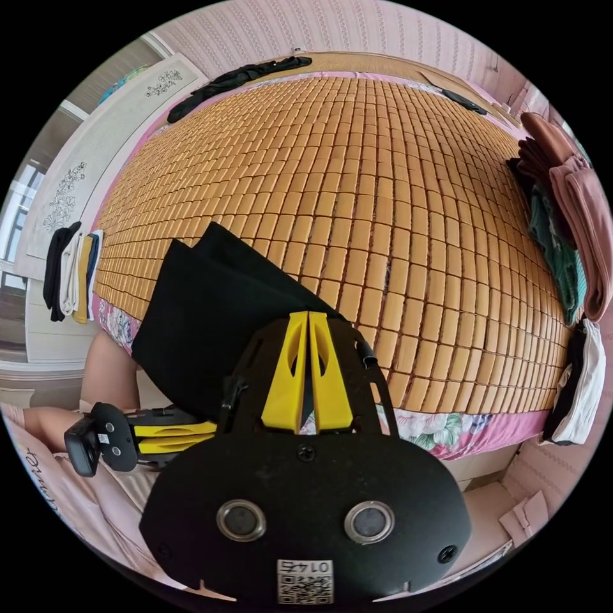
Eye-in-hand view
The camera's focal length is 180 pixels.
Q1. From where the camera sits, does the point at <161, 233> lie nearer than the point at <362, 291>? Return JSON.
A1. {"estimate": false}

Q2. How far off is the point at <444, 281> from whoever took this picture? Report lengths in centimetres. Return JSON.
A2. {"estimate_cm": 17.7}

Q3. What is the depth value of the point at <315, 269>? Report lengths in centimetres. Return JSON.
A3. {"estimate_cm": 20.5}

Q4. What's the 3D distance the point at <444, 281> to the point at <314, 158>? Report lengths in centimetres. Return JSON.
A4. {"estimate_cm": 26.1}

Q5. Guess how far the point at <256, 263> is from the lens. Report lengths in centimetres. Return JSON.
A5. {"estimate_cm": 19.7}

